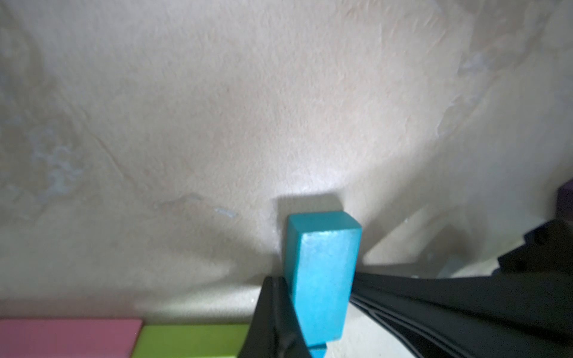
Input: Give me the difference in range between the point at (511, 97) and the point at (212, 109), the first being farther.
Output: 0.03 metres.
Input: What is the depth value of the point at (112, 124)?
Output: 0.06 metres.
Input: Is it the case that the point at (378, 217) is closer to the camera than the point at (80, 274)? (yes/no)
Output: No.
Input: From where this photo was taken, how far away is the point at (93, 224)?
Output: 0.07 metres.
